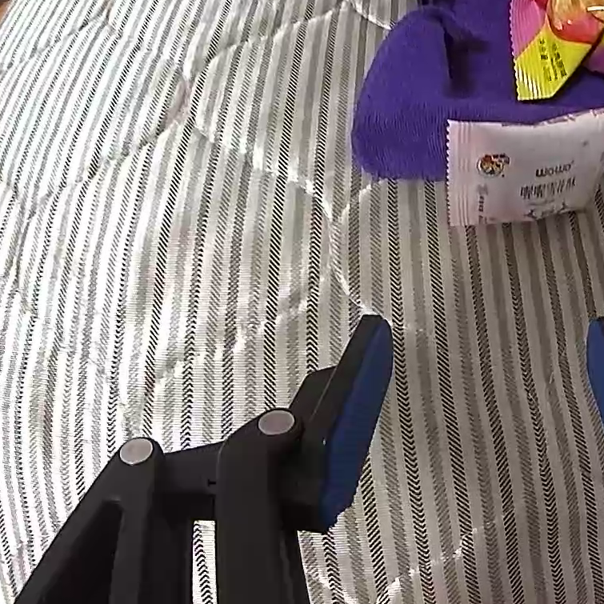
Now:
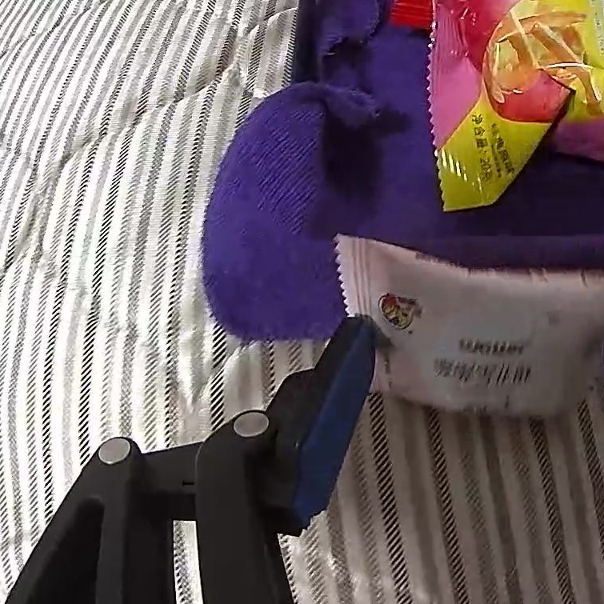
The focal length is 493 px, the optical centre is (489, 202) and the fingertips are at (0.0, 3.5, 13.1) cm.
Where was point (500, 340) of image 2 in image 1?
[558, 164]
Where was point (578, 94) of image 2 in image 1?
out of view
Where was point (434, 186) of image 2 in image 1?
[512, 83]
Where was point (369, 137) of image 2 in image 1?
[466, 50]
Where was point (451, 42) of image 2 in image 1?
out of view
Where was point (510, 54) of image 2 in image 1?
out of view
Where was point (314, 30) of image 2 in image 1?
out of view
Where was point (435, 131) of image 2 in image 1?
[514, 46]
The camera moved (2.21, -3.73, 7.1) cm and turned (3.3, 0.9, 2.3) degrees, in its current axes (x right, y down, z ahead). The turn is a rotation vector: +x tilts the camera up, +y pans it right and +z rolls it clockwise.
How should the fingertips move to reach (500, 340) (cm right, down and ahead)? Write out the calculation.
In image 1: (558, 164)
Lens distortion: small
Corrected for the turn = (558, 164) rotated by (-3.3, -0.9, -2.3) degrees = (549, 190)
Disparity in y = 190 - 340 = -150 px
Pixels from centre = 190 - 202 = -12 px
Depth = (focal length * move down - pixels from centre * move ahead) / disparity = (493 * (-3.73) - (-12) * 7.1) / (-150) = (-1838.89 - (-85.2)) / (-150) = -1753.69 / (-150) = 11.7 cm
Right of the camera = (x - centre x) * depth / focal length = (500 - 489) * 11.7 / 493 = 0.3 cm
Down from the camera = (y - centre y) * depth / focal length = (340 - 202) * 11.7 / 493 = 3.3 cm
Offset = (right, down, depth) - fingertips = (0.3, 3.3, 11.7) - (0.0, 3.5, 13.1) = (0.3, -0.2, -1.4) cm
Would closing now pinch that exact spot? yes
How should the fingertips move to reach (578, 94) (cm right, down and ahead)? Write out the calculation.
In image 1: out of view, so can't triangulate
Depth by eye: about 14.2 cm
Right of the camera = (x - centre x) * depth / focal length = (578 - 489) * 14.2 / 493 = 2.6 cm
Down from the camera = (y - centre y) * depth / focal length = (94 - 202) * 14.2 / 493 = -3.1 cm
Offset = (right, down, depth) - fingertips = (2.6, -3.1, 14.2) - (0.0, 3.5, 13.1) = (2.6, -6.6, 1.1) cm
Would closing now pinch that exact spot? no
